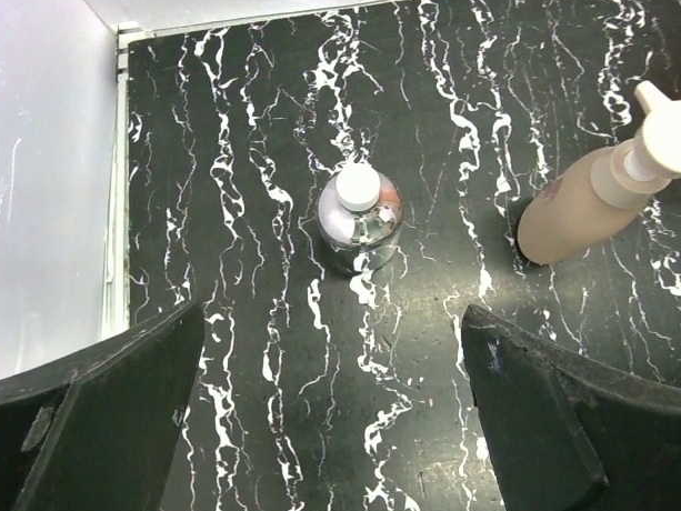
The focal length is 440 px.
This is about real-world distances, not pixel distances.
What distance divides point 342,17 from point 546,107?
0.868 ft

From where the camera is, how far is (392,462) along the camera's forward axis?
1.386ft

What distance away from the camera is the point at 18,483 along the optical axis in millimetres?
64

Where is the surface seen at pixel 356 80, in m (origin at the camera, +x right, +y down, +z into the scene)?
(0.018, -0.206, 0.512)

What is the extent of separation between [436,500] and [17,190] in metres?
0.48

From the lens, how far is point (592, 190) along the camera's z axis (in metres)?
0.32

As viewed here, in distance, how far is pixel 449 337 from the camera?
1.456ft

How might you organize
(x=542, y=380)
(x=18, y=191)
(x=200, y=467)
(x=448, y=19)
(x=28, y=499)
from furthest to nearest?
(x=448, y=19), (x=200, y=467), (x=18, y=191), (x=542, y=380), (x=28, y=499)

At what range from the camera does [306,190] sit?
48.7 centimetres

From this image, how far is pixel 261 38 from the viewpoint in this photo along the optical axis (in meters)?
0.53

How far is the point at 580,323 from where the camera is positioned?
1.436 feet

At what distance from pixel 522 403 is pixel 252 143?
1.508ft

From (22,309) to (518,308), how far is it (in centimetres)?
47.0

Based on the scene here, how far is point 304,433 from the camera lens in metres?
0.43

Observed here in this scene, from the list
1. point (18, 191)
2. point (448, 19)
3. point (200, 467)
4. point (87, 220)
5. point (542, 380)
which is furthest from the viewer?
point (448, 19)

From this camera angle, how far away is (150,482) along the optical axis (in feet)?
0.35

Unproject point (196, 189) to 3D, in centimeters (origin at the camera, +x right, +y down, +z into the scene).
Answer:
(-16.6, -7.6, 49.6)

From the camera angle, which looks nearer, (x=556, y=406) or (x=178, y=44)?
(x=556, y=406)

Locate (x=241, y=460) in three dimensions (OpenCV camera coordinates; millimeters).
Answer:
(-99, 205, 432)

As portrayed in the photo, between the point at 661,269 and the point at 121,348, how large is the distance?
0.51 metres

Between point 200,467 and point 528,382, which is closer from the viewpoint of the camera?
point 528,382

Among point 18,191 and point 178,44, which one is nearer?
point 18,191

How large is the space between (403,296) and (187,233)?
0.816ft
